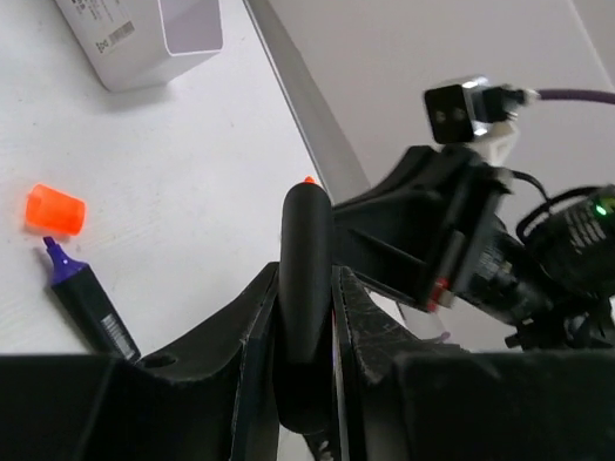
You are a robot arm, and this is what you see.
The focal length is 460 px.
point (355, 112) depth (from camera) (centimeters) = 75.5
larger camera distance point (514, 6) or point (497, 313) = point (514, 6)
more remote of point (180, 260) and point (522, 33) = point (522, 33)
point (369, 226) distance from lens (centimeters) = 25.8
